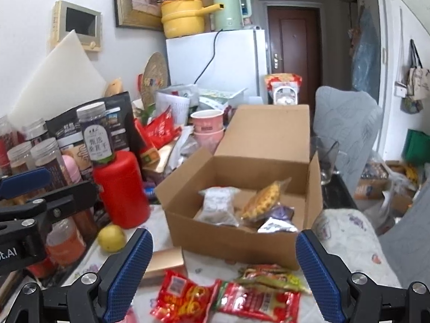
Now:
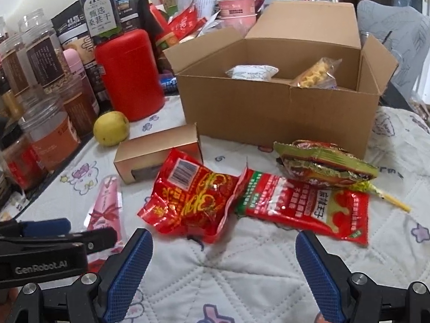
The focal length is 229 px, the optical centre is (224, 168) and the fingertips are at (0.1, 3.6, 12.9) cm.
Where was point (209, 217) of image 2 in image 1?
[197, 316]
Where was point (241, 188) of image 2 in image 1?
[215, 295]
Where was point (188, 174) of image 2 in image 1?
[179, 286]
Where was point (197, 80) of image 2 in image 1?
[180, 218]
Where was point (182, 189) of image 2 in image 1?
[176, 295]
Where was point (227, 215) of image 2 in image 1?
[207, 314]
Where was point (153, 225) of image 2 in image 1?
[161, 320]
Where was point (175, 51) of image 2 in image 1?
[162, 187]
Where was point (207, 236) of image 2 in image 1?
out of view
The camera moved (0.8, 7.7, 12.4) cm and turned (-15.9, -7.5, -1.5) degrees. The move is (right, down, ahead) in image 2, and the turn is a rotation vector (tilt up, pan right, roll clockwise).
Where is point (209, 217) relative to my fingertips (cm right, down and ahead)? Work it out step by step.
Same point in image 1: (197, 316)
Lens distortion: too large to triangulate
Depth by eye ≈ 17.4 cm
Right of the camera = (x − centre x) × depth ÷ focal length = (209 − 224) × 17.4 ÷ 229 = -1.1 cm
Down from the camera = (y − centre y) × depth ÷ focal length = (217 − 168) × 17.4 ÷ 229 = 3.7 cm
From the fingertips = (right, down, depth) − fingertips = (-1.1, 3.7, 17.4) − (0.1, 3.6, 12.9) = (-1.2, 0.1, 4.5) cm
Between the fingers? no
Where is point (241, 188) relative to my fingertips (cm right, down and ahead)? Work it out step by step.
Same point in image 1: (215, 295)
Lens distortion: too large to triangulate
Depth by eye ≈ 20.3 cm
Right of the camera = (x − centre x) × depth ÷ focal length = (241 − 224) × 20.3 ÷ 229 = 1.5 cm
Down from the camera = (y − centre y) × depth ÷ focal length = (188 − 168) × 20.3 ÷ 229 = 1.8 cm
From the fingertips = (right, down, depth) − fingertips = (1.5, 1.8, 20.3) − (0.1, 3.6, 12.9) = (1.4, -1.8, 7.4) cm
Between the fingers? no
